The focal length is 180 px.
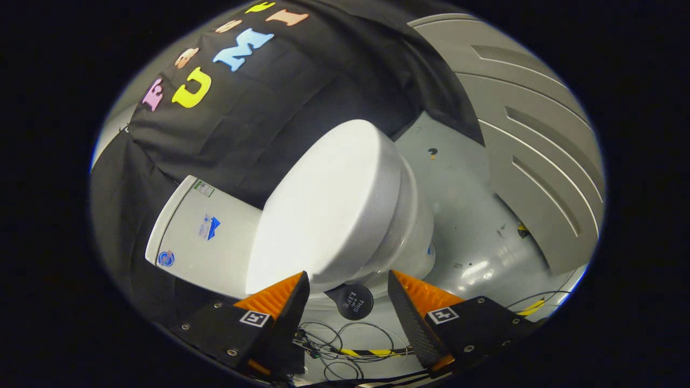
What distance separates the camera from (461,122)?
2.038 feet

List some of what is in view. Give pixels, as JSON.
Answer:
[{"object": "round black disc", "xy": [354, 302]}, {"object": "white tank", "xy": [200, 237]}, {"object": "grey ribbed panel", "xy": [539, 162]}, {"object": "bowl", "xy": [410, 237]}]

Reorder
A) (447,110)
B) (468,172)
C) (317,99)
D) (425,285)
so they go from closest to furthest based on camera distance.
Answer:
(425,285), (468,172), (447,110), (317,99)

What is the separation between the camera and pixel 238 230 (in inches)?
16.41

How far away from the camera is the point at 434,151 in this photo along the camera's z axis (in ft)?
2.18

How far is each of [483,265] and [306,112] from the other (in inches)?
43.03

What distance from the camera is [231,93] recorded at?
2.159 ft

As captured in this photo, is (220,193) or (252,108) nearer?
(220,193)

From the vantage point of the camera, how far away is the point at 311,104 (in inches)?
32.55

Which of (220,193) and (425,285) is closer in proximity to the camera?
(425,285)

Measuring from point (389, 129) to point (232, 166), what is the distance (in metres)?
1.05

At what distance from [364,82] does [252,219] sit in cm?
96.4

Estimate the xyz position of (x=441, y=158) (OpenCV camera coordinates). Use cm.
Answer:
(36.0, -19.6, 62.4)

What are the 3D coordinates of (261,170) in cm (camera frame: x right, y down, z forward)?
(-57.5, -22.4, 102.4)

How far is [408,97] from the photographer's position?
87.6 cm

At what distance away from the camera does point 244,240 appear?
1.337 ft

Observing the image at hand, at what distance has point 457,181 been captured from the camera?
523mm

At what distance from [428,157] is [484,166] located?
9.68 inches
